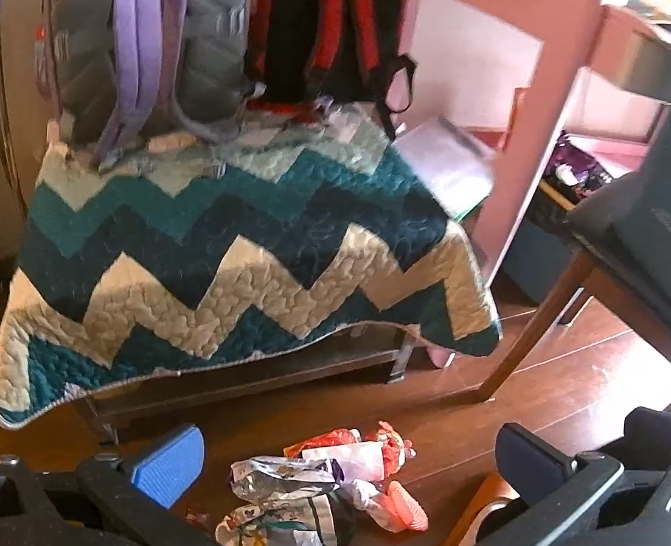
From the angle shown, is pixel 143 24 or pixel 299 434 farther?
pixel 299 434

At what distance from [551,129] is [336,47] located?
0.410 meters

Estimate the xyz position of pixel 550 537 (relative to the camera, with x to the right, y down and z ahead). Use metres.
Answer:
(0.036, 0.043, 0.061)

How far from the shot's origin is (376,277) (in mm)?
622

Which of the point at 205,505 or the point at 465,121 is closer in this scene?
the point at 205,505

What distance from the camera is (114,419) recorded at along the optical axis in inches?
25.62

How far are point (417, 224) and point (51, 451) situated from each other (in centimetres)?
74.7

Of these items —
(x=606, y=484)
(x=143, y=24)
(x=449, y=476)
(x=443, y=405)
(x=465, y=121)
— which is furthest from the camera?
(x=465, y=121)

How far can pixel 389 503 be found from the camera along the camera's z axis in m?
0.646

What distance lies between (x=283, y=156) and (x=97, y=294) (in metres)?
0.360

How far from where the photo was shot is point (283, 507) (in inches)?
23.89

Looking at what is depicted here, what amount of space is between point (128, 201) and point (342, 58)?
453 mm

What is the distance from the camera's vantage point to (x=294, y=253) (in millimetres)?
552

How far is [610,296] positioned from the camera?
569 mm

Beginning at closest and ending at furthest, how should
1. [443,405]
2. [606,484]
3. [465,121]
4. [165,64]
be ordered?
[606,484] < [165,64] < [443,405] < [465,121]

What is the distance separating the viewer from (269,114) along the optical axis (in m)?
0.766

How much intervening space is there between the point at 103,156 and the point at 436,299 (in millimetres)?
558

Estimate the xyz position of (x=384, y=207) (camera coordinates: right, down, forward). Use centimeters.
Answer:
(6.7, -9.1, 63.6)

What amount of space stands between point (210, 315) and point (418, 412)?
1.552 ft

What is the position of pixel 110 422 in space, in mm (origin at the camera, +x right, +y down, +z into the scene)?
(-367, 232, 651)

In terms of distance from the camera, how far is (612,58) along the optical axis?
1.429ft

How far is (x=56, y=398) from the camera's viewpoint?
532mm

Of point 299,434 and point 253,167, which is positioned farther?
point 299,434
